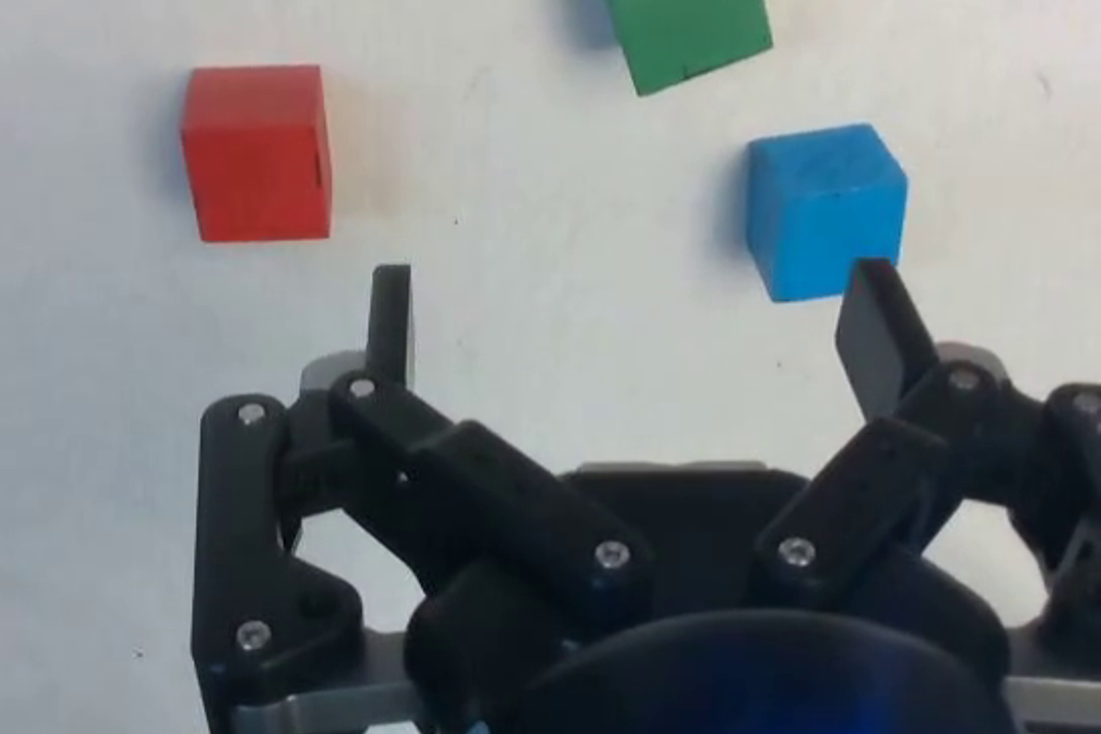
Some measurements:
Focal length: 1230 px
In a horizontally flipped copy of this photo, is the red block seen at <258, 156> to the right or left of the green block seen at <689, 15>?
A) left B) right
B
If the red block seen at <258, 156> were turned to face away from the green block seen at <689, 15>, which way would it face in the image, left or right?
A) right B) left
B
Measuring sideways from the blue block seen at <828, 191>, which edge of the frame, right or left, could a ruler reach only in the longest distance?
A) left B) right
A
